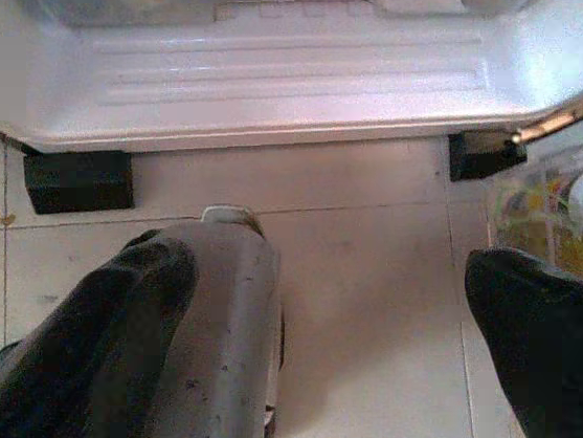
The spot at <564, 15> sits 369mm from the camera.
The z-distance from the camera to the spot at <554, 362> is 71mm.
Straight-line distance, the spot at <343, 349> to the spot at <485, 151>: 276mm.
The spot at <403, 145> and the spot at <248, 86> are 199mm apart.
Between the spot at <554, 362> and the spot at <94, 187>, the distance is 463mm.
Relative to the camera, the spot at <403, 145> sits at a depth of 490mm.
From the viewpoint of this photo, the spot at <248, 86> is 394mm away.
